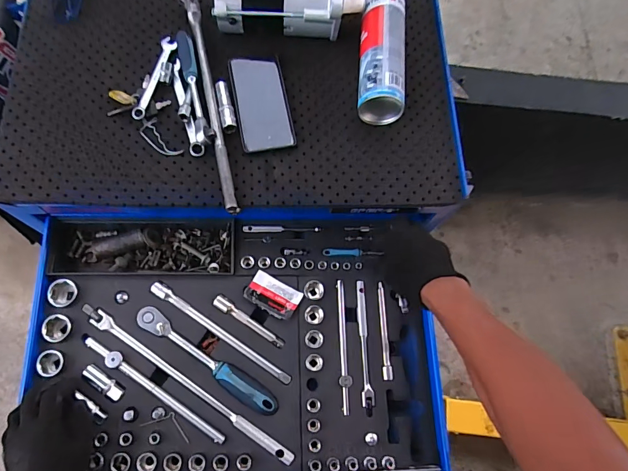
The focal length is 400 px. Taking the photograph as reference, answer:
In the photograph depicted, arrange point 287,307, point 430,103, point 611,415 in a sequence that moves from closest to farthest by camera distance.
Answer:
point 287,307, point 430,103, point 611,415

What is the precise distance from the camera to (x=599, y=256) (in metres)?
1.712

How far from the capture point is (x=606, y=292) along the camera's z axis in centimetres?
164.7

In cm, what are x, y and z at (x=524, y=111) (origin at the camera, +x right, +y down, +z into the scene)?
(69.6, -41.1, 143.0)

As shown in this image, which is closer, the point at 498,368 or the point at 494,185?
the point at 498,368

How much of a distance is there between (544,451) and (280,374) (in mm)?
334

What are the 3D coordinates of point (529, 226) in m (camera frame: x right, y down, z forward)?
(0.879, -0.031, 1.730)

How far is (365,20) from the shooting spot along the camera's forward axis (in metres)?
0.652

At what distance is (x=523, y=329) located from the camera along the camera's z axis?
63.71 inches

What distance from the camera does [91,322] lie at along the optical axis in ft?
1.843

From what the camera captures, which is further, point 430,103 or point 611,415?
point 611,415

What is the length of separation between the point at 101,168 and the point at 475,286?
1532 millimetres

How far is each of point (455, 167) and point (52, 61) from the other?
0.637 meters

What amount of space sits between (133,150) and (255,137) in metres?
0.182

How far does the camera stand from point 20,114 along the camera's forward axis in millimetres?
564

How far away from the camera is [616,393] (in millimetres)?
1560

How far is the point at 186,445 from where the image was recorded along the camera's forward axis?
51.8cm

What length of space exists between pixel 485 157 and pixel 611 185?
0.489 m

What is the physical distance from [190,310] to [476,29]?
2103 mm

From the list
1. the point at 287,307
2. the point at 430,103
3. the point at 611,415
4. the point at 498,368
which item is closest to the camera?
the point at 498,368

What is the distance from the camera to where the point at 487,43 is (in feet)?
6.881

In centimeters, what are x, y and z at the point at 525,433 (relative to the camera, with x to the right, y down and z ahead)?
(19.1, 18.1, 36.7)

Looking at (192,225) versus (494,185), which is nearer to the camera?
(192,225)
